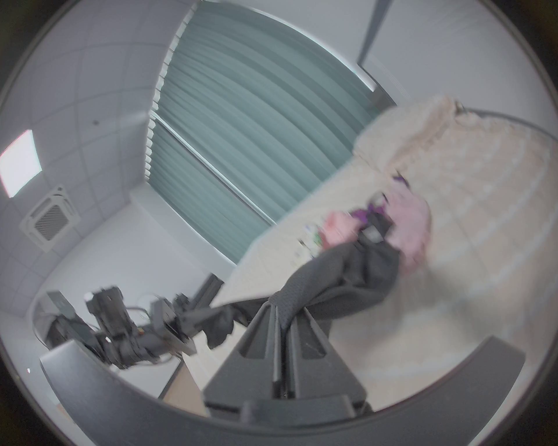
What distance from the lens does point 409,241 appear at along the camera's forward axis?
22.3cm

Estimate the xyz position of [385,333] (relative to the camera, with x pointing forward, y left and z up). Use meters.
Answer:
(0.180, -0.176, -0.180)

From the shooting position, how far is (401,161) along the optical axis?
405 mm

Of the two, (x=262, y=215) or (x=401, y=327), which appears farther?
(x=262, y=215)

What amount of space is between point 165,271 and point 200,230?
105.8 centimetres

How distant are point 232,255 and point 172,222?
4.621 feet

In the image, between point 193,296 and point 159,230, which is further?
point 159,230

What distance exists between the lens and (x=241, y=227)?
2.389 metres

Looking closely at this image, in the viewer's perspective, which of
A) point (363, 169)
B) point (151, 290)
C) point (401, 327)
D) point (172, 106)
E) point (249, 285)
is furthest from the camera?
point (151, 290)

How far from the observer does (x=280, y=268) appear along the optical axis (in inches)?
28.05

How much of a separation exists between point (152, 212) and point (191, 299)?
1863 millimetres

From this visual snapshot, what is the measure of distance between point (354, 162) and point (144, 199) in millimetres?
3616

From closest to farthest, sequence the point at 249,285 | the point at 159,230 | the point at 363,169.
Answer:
the point at 363,169, the point at 249,285, the point at 159,230

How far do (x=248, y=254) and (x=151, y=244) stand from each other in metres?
2.257

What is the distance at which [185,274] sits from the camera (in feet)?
8.276

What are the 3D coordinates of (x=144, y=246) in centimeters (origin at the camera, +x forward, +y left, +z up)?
(229.2, 258.4, -44.9)

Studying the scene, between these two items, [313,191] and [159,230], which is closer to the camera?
[313,191]

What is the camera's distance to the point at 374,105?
88.3 cm

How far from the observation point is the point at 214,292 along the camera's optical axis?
251.3 centimetres

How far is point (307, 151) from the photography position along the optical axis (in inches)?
55.37

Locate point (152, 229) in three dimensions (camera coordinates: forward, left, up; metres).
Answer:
(2.472, 2.510, -0.118)

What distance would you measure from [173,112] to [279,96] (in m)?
1.545

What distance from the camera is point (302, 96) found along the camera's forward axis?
111.2 cm
